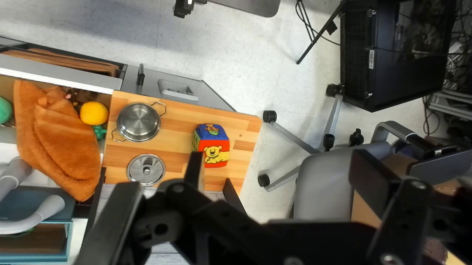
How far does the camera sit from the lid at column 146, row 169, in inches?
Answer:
About 27.9 inches.
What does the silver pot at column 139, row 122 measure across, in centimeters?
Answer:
Approximately 9.7 centimeters.
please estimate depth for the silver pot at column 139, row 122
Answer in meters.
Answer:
The depth is 0.629 meters.
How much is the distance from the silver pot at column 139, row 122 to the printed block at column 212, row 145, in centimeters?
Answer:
roughly 17.9 centimeters
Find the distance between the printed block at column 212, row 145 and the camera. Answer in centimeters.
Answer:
It's about 62.4 centimeters away.
